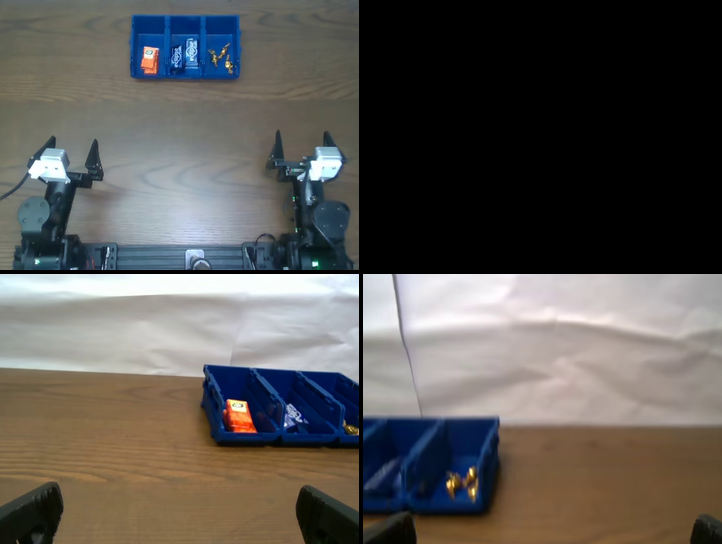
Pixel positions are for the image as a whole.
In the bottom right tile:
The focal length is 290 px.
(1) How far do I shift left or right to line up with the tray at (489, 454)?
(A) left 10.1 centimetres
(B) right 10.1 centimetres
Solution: A
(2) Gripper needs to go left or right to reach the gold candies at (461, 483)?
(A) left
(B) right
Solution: A
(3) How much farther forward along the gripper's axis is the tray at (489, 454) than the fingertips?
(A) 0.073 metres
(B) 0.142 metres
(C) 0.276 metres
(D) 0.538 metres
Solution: C
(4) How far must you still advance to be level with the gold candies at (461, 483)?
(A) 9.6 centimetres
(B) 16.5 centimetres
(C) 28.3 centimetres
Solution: C
